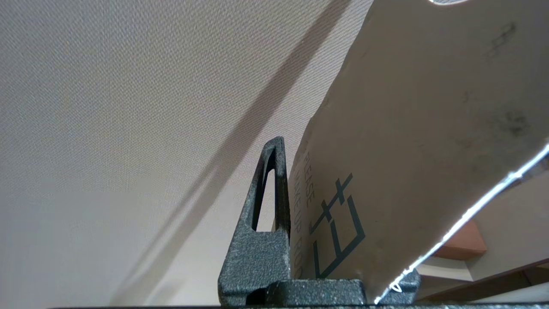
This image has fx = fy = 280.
Guess how far pixel x=63, y=111 is from the lens.
=> 17.4 centimeters.
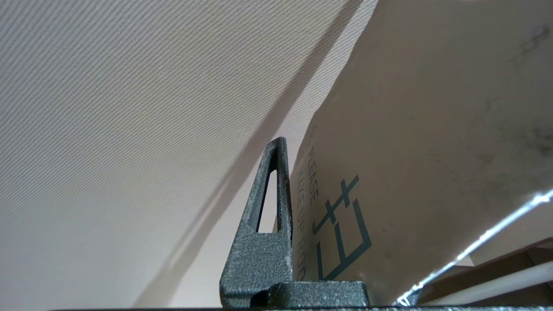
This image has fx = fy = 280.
Guess how far pixel x=252, y=165 is from the lens.
=> 20.4 centimeters.
